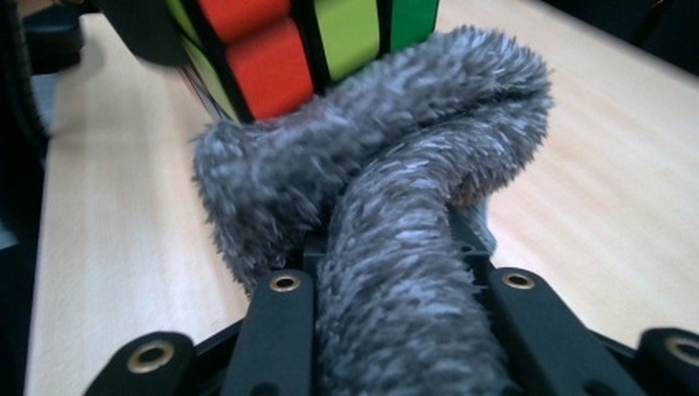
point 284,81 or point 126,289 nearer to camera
point 284,81
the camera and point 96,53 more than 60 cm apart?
No.
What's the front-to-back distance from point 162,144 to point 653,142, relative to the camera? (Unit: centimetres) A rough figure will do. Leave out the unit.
5
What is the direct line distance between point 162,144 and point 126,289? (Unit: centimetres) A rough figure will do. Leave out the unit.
12
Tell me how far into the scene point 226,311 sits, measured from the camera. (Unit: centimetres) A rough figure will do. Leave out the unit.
18
